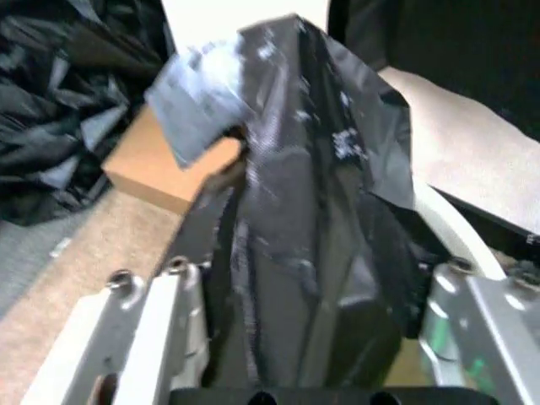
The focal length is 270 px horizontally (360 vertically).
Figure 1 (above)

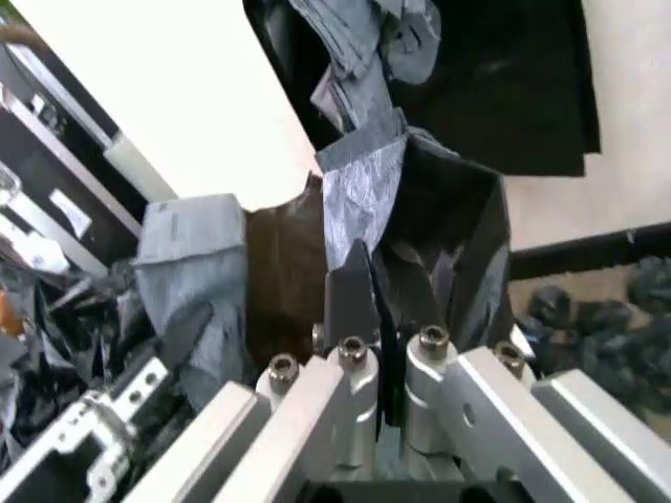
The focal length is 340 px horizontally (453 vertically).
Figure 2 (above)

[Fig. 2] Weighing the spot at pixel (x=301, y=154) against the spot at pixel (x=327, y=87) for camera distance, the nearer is the spot at pixel (x=327, y=87).
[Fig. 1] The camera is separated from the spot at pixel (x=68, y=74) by 577 millimeters.
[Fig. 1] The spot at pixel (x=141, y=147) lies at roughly 618 millimeters from the camera.
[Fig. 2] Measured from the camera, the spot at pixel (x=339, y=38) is 283 millimeters away.
